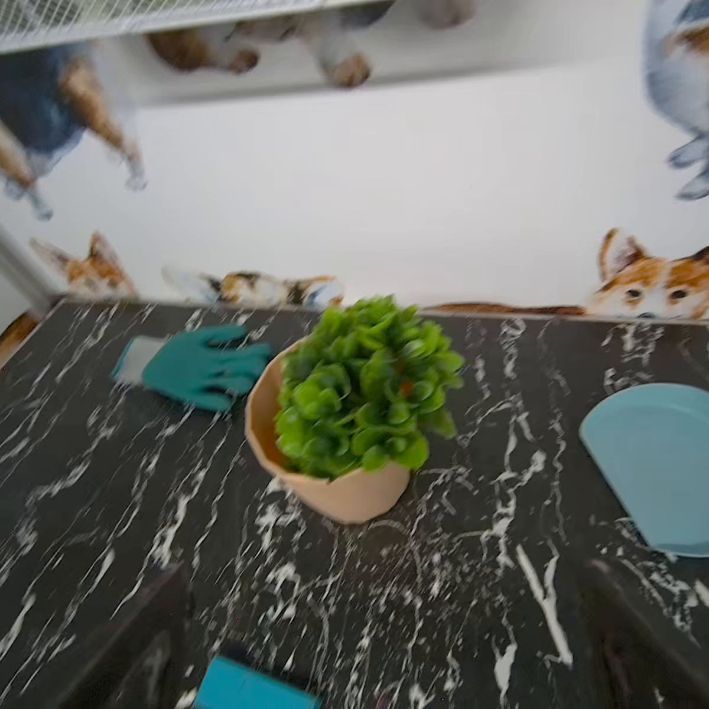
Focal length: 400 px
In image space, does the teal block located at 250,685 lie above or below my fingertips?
below
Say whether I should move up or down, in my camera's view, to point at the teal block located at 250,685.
down
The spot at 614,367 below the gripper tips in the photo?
no
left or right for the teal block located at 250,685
left
